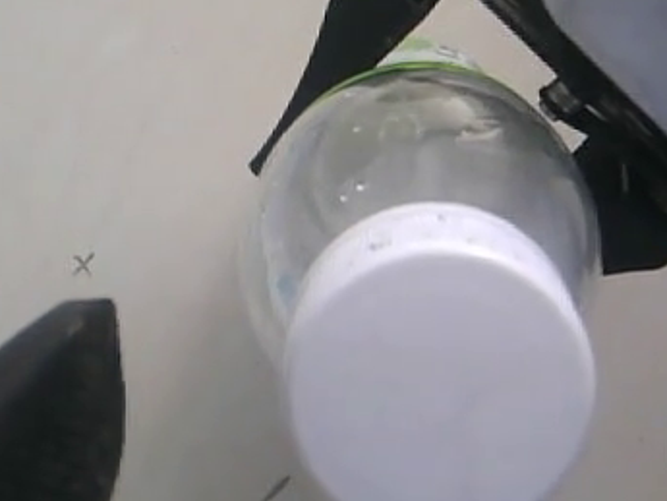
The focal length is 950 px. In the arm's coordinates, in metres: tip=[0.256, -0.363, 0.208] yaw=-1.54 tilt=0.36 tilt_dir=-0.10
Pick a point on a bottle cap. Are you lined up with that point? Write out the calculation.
Bottle cap: pixel (441, 368)
Where the gripper would land: (413, 375)
Error right in the image ≈ 0.002 m
Error up in the image ≈ 0.004 m
Image right, in the arm's axes = (cos(yaw), sin(yaw)) = (cos(-1.54), sin(-1.54)) = (0.031, -1.000)
Image up, in the arm's axes = (-sin(yaw), cos(yaw)) = (1.000, 0.031)
Move = error right · image right + error up · image up = 0.002 · (0.031, -1.000) + 0.004 · (1.000, 0.031) = (0.004, -0.002) m
New position = tip + move = (0.256, -0.363) + (0.004, -0.002) = (0.260, -0.365) m
Length of the move = √(0.004² + (-0.002)²) = 0.004 m
Lined up (within 0.02 m)? 0.004 < 0.02, so yes
